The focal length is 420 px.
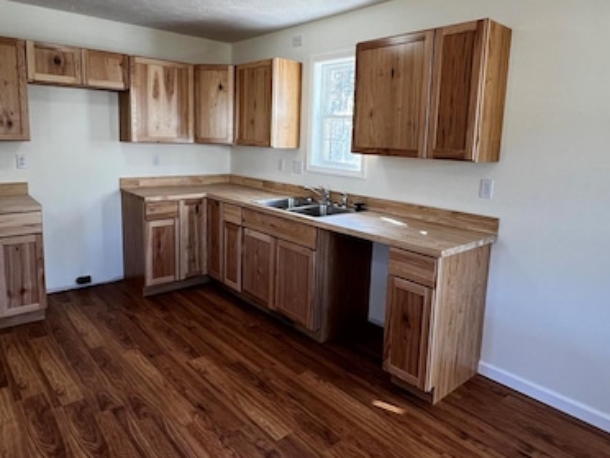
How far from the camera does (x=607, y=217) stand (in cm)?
218

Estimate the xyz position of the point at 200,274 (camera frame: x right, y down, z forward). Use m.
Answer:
(-1.00, 0.42, 4.07)

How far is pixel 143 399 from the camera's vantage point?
242 centimetres

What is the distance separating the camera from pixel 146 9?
326cm

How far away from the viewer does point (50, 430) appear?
2.15 metres

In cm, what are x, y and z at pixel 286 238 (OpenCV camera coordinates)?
(-14, 6, 316)

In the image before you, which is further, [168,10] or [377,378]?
[168,10]

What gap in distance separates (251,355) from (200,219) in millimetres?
1492

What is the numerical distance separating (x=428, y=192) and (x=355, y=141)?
2.05ft

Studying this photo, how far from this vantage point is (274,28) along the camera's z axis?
3.84 meters

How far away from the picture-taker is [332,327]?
316cm

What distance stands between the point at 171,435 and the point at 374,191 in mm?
2095

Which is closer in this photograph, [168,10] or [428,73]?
[428,73]

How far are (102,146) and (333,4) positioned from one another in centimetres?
242

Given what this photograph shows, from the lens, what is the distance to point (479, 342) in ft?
9.02

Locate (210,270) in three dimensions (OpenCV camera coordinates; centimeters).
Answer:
(-89, 36, 401)

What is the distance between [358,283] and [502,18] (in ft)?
6.63

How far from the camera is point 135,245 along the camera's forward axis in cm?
384

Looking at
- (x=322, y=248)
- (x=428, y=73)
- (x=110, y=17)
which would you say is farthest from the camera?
(x=110, y=17)

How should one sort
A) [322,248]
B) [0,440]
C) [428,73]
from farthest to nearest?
[322,248] > [428,73] > [0,440]

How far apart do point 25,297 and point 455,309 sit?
300cm

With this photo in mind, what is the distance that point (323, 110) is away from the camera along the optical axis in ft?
12.1

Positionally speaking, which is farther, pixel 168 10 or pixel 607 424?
pixel 168 10
